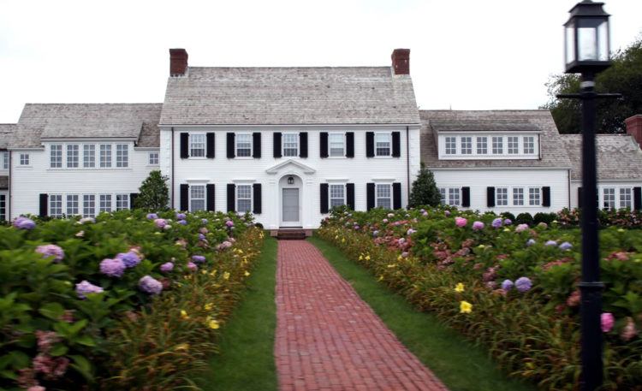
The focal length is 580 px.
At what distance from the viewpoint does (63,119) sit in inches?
1198

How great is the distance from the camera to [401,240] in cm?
1191

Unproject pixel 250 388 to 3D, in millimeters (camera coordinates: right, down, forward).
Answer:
(-637, 1738, 5207)

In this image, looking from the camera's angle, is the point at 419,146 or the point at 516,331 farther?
the point at 419,146

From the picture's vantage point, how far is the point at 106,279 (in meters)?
5.08

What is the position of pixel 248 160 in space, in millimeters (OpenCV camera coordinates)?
(-3537, -1716, 28219)

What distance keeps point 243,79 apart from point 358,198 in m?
9.09

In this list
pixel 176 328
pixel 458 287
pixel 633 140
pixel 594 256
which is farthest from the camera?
pixel 633 140

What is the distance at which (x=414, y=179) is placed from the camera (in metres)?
28.4

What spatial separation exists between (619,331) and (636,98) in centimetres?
4781

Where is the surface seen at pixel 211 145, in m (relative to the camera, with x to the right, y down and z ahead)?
(-5.32, -2.42, 28.11)

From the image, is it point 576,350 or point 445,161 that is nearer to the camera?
point 576,350

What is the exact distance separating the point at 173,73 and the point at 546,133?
20.5 m

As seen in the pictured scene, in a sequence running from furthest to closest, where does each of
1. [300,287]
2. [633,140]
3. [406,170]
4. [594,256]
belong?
[633,140]
[406,170]
[300,287]
[594,256]

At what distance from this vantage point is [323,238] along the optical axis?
22.6 m

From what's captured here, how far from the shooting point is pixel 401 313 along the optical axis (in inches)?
324

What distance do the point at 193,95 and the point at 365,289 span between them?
71.0 feet

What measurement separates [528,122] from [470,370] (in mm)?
28139

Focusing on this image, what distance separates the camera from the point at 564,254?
684 centimetres

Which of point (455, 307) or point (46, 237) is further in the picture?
point (455, 307)

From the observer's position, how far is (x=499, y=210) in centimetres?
2931

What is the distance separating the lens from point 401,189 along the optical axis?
93.2 ft

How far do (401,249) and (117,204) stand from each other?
2122 centimetres
